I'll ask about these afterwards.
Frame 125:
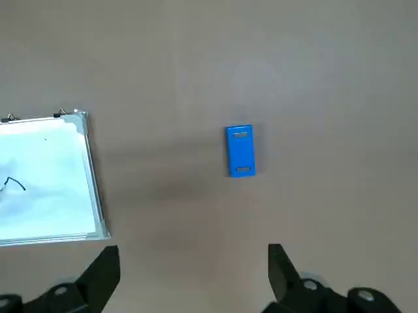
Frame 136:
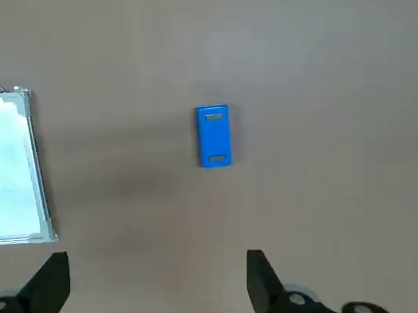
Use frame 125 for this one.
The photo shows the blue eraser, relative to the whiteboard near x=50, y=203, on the right.
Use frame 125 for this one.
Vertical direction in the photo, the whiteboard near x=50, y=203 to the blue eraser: up.
